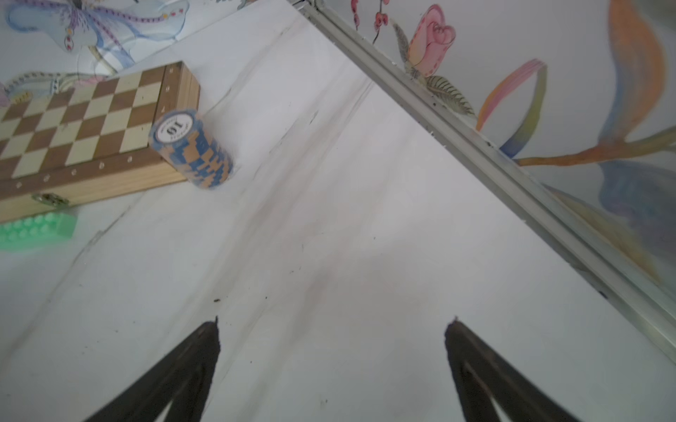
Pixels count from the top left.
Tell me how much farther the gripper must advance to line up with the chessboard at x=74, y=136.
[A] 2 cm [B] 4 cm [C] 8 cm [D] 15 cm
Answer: [D]
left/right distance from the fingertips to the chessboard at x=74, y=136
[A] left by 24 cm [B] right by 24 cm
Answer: [A]
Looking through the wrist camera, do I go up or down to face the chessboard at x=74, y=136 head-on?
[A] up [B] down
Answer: [A]
